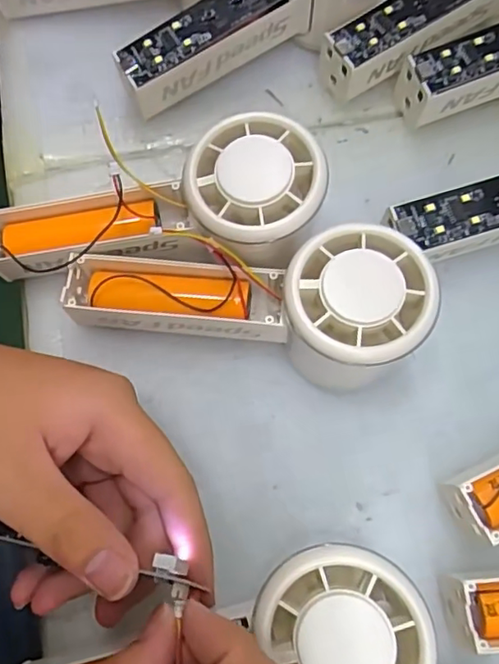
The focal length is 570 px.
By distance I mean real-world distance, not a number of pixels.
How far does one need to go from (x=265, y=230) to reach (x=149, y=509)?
117 millimetres

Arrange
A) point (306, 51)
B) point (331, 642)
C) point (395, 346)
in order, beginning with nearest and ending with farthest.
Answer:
point (331, 642), point (395, 346), point (306, 51)

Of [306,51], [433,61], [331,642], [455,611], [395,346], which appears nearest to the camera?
[331,642]

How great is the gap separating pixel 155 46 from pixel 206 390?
168mm

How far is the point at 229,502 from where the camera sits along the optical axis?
0.831ft

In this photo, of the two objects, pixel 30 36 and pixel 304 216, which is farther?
pixel 30 36

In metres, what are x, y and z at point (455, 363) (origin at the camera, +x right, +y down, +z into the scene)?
(0.096, 0.015, 0.280)

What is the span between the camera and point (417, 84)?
29.0 cm

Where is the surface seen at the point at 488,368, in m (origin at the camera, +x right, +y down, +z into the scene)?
(0.112, 0.018, 0.281)

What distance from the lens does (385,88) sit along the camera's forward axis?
1.032ft

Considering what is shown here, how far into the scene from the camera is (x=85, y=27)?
31.4 centimetres

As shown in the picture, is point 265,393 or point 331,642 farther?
point 265,393

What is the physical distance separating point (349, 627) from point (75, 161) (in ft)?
0.81

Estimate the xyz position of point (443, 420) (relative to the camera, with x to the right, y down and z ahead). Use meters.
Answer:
(0.089, 0.041, 0.274)

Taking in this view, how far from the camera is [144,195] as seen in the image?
0.840 ft

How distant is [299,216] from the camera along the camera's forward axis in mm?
227

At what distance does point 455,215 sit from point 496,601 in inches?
6.29

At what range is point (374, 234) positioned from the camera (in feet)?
0.76

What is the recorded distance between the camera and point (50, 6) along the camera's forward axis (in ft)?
0.99

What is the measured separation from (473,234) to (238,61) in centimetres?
14.8

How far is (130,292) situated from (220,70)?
13.2cm

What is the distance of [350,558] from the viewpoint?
193mm

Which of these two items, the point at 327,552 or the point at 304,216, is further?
the point at 304,216
